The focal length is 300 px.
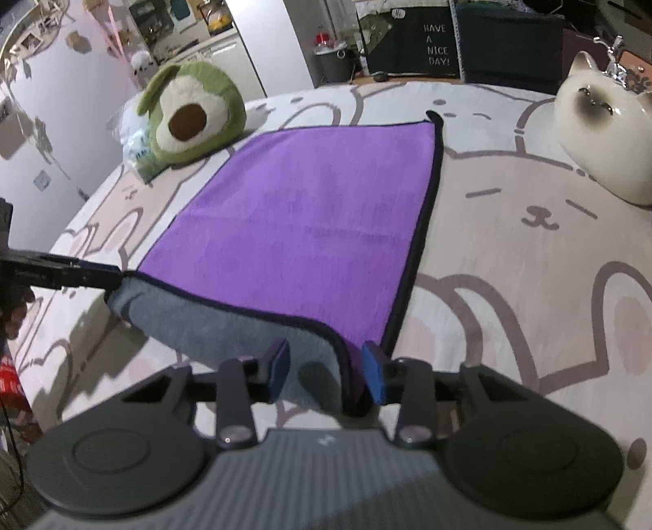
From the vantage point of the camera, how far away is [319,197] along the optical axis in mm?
280

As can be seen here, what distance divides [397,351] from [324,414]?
0.059 metres

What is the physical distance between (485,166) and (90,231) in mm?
633

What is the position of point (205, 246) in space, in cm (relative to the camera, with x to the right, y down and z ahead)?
(-11.9, -3.1, 28.6)

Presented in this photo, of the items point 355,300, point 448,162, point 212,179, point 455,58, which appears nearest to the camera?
point 355,300

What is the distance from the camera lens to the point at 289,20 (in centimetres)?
142.8

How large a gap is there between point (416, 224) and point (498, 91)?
333mm

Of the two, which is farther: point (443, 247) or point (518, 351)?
point (443, 247)

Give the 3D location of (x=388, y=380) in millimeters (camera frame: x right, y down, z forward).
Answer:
(20, 33, 92)

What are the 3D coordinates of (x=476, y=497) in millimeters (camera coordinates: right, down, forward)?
(25, 37, 36)

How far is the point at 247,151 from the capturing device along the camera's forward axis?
1.279ft

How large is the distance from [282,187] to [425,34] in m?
1.813

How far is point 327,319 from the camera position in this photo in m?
0.202

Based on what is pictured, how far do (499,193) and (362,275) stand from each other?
14.8 cm

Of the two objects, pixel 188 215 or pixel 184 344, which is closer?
pixel 184 344

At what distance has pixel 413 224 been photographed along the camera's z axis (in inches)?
9.09

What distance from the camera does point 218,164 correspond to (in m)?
0.405

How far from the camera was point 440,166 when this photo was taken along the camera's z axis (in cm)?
26.7

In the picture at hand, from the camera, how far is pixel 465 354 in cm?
16.4

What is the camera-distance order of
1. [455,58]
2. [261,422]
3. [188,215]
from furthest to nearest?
[455,58]
[188,215]
[261,422]

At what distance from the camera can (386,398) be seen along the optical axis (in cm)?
9.3

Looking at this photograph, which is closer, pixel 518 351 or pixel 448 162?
pixel 518 351

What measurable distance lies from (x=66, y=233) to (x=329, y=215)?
0.657 metres
